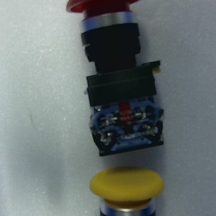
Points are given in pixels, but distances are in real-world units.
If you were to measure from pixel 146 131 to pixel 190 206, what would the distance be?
0.066 metres

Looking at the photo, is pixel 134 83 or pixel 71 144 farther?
pixel 71 144

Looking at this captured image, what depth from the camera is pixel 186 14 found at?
169mm

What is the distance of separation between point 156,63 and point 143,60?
0.029m

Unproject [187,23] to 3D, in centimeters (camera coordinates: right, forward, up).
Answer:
(4.5, 16.9, 4.8)

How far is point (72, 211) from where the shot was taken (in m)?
0.178

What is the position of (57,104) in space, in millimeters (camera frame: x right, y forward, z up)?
(-30, 174, 2)

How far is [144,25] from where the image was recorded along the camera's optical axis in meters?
0.170

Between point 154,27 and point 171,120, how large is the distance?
54mm

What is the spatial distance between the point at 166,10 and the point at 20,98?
9.7cm

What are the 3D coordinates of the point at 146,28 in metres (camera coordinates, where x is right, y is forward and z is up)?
(0.022, 0.170, 0.045)

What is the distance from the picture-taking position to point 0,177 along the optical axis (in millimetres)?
177

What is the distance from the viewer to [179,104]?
0.173m

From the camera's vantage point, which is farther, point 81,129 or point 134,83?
point 81,129

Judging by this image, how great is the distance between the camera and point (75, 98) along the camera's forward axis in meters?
0.174

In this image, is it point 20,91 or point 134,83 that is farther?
point 20,91

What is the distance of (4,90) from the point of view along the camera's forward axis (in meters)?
0.173

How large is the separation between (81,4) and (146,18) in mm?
46

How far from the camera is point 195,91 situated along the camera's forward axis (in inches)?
6.79

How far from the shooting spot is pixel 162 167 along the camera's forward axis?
0.577 ft

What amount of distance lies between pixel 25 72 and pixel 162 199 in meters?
0.110
